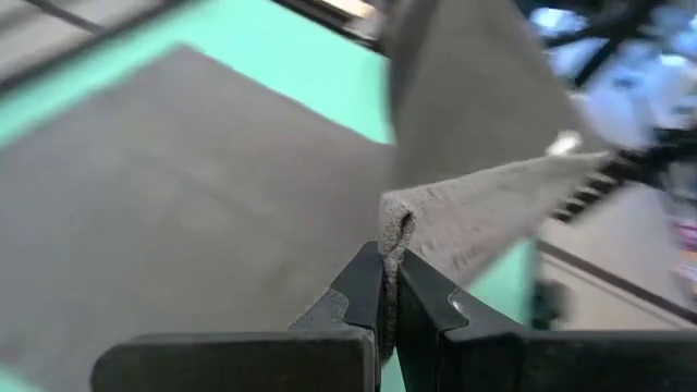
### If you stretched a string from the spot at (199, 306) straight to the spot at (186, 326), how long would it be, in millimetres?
Somewhere around 22mm.

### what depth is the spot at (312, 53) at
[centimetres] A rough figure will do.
I'd estimate 66cm.

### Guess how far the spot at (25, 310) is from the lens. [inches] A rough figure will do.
12in.

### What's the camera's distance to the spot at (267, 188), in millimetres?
The spot at (267, 188) sits about 466mm away.

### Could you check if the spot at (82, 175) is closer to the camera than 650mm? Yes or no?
Yes.

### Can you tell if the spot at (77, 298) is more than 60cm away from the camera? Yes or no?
No.

